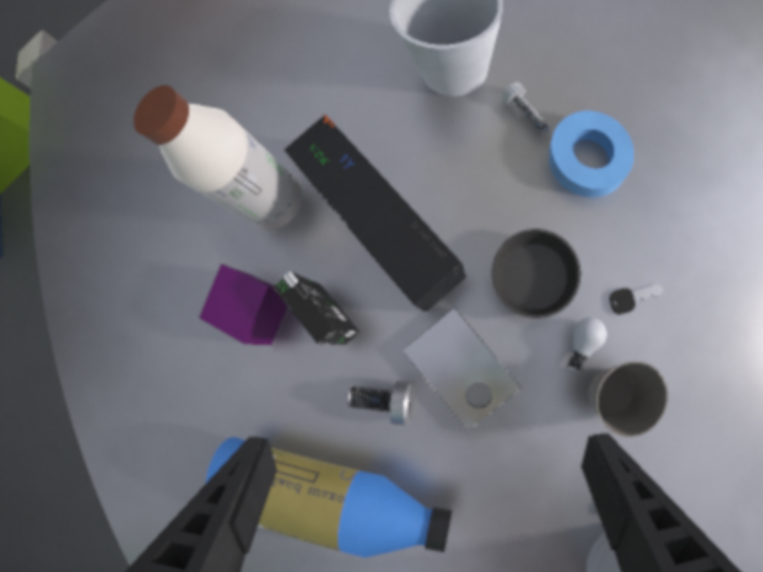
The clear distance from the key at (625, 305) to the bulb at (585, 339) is 16 mm.
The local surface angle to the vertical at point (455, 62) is 8 degrees.
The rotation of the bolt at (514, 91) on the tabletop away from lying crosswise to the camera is 57 degrees.
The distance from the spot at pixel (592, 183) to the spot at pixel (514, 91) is 92 mm.
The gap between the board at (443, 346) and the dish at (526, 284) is 28 mm.
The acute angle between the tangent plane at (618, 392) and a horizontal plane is 0 degrees.
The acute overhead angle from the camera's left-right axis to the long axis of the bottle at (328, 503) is 10 degrees.
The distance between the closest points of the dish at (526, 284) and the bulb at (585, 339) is 14 mm.
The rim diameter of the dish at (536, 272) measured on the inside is 57 mm.
